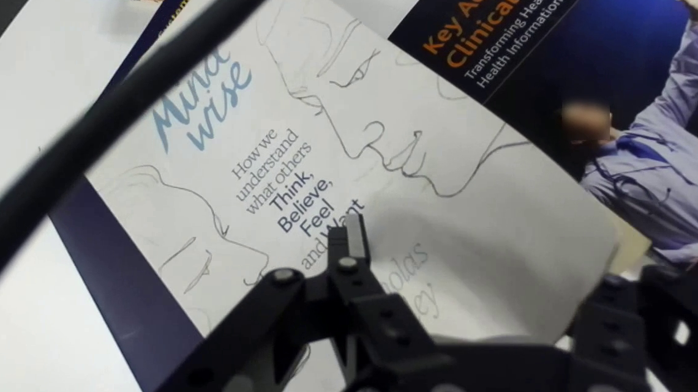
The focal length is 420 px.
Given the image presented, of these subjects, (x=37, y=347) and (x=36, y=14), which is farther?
(x=36, y=14)

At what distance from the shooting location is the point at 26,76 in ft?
1.53

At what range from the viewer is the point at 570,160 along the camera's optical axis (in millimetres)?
201

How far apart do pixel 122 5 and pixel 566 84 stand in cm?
41.1

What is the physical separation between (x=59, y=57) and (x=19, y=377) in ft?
1.06

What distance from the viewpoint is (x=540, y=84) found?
0.21 meters

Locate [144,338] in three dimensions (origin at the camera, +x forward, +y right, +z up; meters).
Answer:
(0.234, -0.116, -0.081)

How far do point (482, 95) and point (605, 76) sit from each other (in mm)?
55

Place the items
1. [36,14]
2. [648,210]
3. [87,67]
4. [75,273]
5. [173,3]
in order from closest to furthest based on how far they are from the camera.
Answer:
[648,210], [173,3], [75,273], [87,67], [36,14]

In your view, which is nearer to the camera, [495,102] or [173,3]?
[495,102]

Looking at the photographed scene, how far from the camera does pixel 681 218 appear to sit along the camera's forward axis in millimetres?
180

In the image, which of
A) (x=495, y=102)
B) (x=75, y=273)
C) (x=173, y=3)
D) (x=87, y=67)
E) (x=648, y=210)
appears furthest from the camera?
(x=87, y=67)

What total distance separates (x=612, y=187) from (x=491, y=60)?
0.09 meters

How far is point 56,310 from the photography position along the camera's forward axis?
0.35 m

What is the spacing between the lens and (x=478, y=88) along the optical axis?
226 mm

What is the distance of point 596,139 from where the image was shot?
0.20m

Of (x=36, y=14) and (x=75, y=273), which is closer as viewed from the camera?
(x=75, y=273)

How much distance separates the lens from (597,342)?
9.0 cm

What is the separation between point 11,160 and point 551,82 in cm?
52.2

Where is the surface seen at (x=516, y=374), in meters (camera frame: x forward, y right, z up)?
(0.081, 0.032, -0.034)

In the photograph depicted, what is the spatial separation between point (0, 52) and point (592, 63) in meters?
0.64

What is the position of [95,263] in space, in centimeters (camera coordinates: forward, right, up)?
(26.3, -16.3, -4.3)

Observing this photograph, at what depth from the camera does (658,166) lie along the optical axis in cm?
18.6
